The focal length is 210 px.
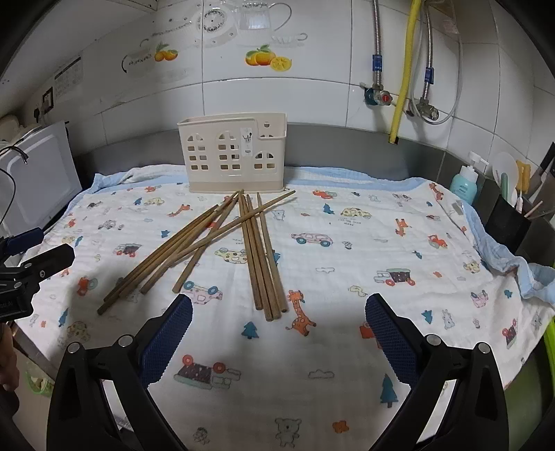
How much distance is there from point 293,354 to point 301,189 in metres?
0.311

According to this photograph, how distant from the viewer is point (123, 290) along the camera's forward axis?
8.14 inches

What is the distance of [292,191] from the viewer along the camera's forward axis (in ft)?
1.184

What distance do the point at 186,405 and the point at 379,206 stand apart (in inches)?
16.25

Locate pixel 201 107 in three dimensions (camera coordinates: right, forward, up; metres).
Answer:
(-0.177, 0.410, 0.300)

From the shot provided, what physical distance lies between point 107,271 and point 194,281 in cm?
14.6

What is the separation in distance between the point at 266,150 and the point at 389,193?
27.7 cm

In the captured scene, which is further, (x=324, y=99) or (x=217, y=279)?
(x=324, y=99)

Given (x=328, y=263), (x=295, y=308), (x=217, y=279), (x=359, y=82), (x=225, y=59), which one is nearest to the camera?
(x=295, y=308)

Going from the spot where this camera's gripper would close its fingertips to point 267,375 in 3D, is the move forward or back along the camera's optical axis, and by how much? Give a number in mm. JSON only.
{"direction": "forward", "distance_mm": 24}

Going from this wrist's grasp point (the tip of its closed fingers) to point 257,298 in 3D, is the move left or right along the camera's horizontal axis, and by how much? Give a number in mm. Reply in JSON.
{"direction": "left", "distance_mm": 21}

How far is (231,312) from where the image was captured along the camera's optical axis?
0.663 ft

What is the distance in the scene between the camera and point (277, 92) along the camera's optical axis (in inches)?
15.47

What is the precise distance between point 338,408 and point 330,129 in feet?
1.591

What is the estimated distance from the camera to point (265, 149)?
1.107 feet

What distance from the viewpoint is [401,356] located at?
6.5cm

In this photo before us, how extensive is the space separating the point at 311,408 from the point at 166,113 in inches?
23.72

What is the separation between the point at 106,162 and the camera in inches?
17.58

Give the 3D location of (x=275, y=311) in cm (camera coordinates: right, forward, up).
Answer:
(-0.1, 20.0, -7.4)

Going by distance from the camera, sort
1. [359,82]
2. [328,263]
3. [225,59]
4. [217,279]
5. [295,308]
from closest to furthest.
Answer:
[295,308] → [217,279] → [328,263] → [225,59] → [359,82]

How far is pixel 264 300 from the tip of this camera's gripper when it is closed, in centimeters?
8.7

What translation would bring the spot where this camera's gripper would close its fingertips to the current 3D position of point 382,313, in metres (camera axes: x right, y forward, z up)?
(0.049, -0.042, 0.000)

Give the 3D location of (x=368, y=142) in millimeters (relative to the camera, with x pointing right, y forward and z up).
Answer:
(215, 434, 220)

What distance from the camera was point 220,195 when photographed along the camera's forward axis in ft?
1.270

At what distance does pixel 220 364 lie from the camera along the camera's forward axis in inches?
6.26
